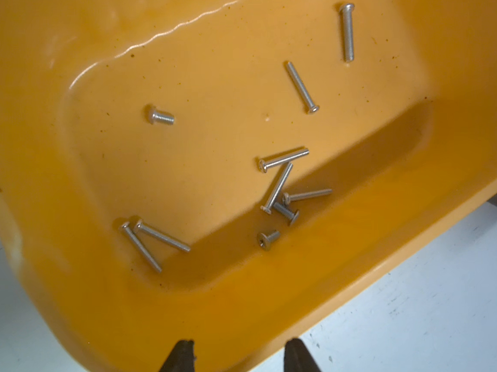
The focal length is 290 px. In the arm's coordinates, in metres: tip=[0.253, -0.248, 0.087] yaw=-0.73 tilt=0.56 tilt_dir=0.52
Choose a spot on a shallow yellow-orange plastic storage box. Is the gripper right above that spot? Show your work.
Shallow yellow-orange plastic storage box: pixel (87, 27)
Where the gripper would land: (222, 303)
Offset right in the picture ≈ -0.066 m
Offset up in the picture ≈ 0.125 m
Picture right, in the arm's axes = (cos(yaw), sin(yaw)) = (cos(-0.73), sin(-0.73)) = (0.745, -0.667)
Picture up, in the arm's axes = (-sin(yaw), cos(yaw)) = (0.667, 0.745)
Move = offset right · picture right + offset up · picture up = -0.066 · (0.745, -0.667) + 0.125 · (0.667, 0.745) = (0.034, 0.137) m
New position = tip + move = (0.253, -0.248) + (0.034, 0.137) = (0.287, -0.111) m
Distance to move = √(0.034² + 0.137²) = 0.141 m
Lined up (within 0.02 m)? 0.141 ≥ 0.02, so no
